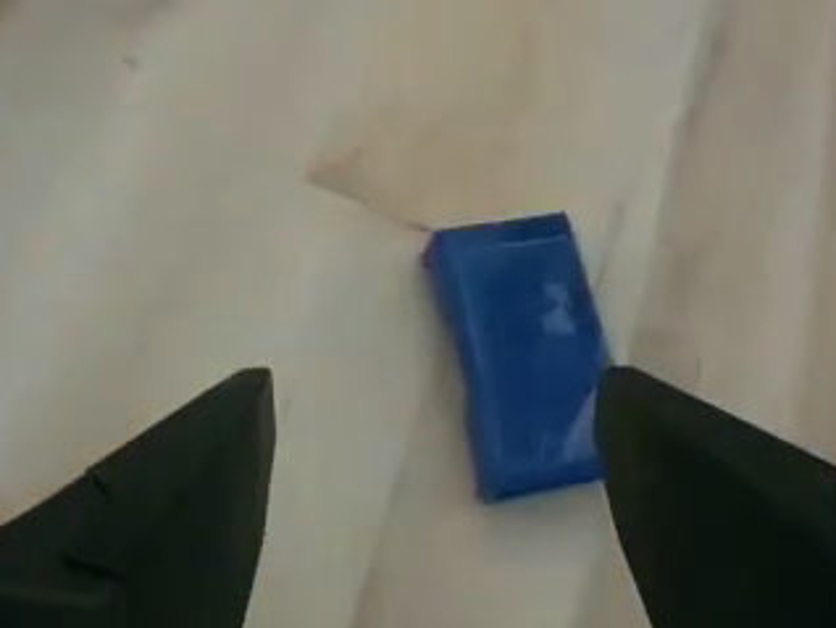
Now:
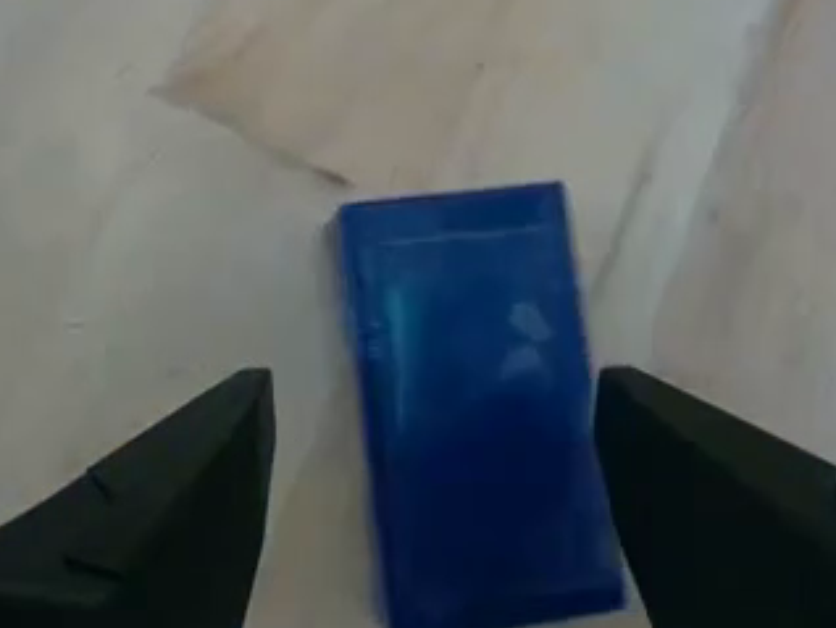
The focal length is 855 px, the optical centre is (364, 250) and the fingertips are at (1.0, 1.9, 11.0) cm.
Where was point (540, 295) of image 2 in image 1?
[564, 280]
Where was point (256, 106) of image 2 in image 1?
[369, 185]
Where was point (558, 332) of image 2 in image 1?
[578, 304]
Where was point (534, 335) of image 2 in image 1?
[563, 303]
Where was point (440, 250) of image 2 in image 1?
[496, 256]
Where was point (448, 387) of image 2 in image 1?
[512, 341]
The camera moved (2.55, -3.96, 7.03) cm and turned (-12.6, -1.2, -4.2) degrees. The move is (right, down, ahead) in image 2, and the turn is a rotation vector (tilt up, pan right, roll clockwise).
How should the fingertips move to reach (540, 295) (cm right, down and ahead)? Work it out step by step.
In image 1: (564, 280)
Lens distortion: small
Corrected for the turn = (564, 280) rotated by (12.6, 1.2, 4.2) degrees = (590, 106)
Parallax in y = 106 - 295 = -189 px
Pixels from centre = 106 - 250 = -144 px
Depth = (focal length * move down - pixels from centre * move ahead) / parallax = (855 * (-3.96) - (-144) * 7.03) / (-189) = (-3385.8 - (-1012.32)) / (-189) = -2373.48 / (-189) = 12.6 cm
Right of the camera = (x - centre x) * depth / focal length = (540 - 364) * 12.6 / 855 = 2.6 cm
Down from the camera = (y - centre y) * depth / focal length = (295 - 250) * 12.6 / 855 = 0.7 cm
From the fingertips = (right, down, depth) - fingertips = (2.6, 0.7, 12.6) - (1.0, 1.9, 11.0) = (1.6, -1.2, 1.6) cm
If I closed now, would that point be between the fingertips? no
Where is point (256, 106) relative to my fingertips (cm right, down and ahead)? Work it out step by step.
In image 1: (369, 185)
Lens distortion: small
Corrected for the turn = (369, 185) rotated by (12.6, 1.2, 4.2) degrees = (400, -9)
Parallax in x = 400 - 256 = 144 px
Pixels from centre = 400 - 364 = 36 px
Depth = (focal length * move right - pixels from centre * move ahead) / parallax = (855 * 2.55 - 36 * 7.03) / 144 = (2180.25 - 253.08) / 144 = 1927.17 / 144 = 13.4 cm
Right of the camera = (x - centre x) * depth / focal length = (256 - 364) * 13.4 / 855 = -1.7 cm
Down from the camera = (y - centre y) * depth / focal length = (106 - 250) * 13.4 / 855 = -2.3 cm
From the fingertips = (right, down, depth) - fingertips = (-1.7, -2.3, 13.4) - (1.0, 1.9, 11.0) = (-2.7, -4.2, 2.4) cm
If I closed now, would that point be between the fingertips? no
